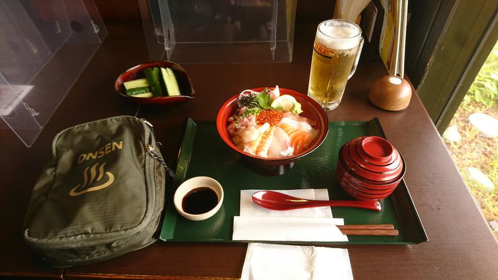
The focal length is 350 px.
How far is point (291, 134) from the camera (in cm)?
58.2
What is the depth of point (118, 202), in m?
0.458
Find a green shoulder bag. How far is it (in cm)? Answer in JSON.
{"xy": [97, 193], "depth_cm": 46.3}
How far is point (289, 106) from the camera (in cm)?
61.3
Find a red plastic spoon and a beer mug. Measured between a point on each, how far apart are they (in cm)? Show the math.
Red plastic spoon: pixel (301, 203), depth ≈ 52.6 cm
Beer mug: pixel (333, 61), depth ≈ 60.8 cm
Gap across the image ≈ 24.0 cm
Depth gap = 60.8 - 52.6 = 8.2 cm
Distance = √(gap across the image² + depth gap²) = √(24.0² + 8.2²) = 25.4 cm
